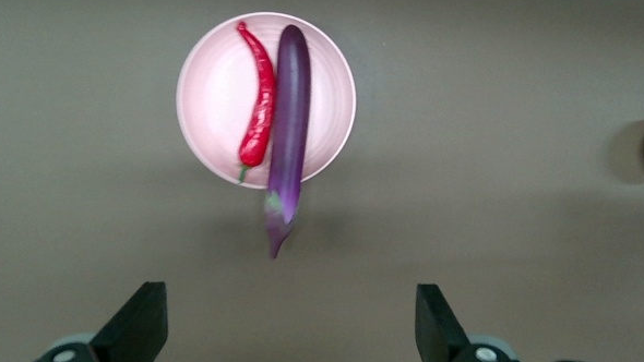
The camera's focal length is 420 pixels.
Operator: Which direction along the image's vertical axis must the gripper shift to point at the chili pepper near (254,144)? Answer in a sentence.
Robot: For the fingers to point right at the chili pepper near (254,144), the wrist-cam view says move up.
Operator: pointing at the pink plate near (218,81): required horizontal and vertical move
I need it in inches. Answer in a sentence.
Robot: In the wrist camera view, aligning the jaws with the pink plate takes a move of 4.2 in to the left and 3.6 in up.
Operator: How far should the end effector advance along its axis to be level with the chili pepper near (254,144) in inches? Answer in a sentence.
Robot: The approach depth from the fingertips to the chili pepper near (254,144) is about 12.1 in.
